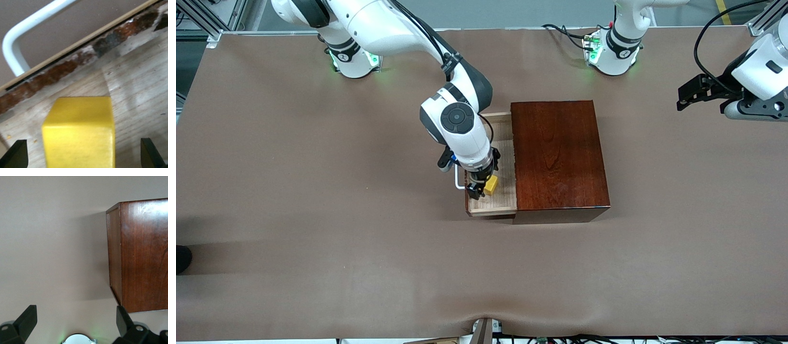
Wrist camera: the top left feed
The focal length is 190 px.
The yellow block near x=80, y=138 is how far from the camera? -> The range from the camera to the yellow block near x=80, y=138 is 0.130 m.
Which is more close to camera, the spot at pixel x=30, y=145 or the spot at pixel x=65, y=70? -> Of the spot at pixel x=30, y=145 and the spot at pixel x=65, y=70, the lower depth value goes to the spot at pixel x=65, y=70.
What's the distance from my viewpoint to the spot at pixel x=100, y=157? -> The scene depth at the spot at pixel x=100, y=157 is 0.133 m.
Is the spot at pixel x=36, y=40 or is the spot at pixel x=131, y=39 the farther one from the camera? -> Comparing the spot at pixel x=131, y=39 and the spot at pixel x=36, y=40, the more distant object is the spot at pixel x=36, y=40.
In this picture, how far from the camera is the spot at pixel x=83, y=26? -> The spot at pixel x=83, y=26 appears at a camera distance of 0.262 m.
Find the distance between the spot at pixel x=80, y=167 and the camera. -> From where the picture was taken, the spot at pixel x=80, y=167 is about 0.137 m away.
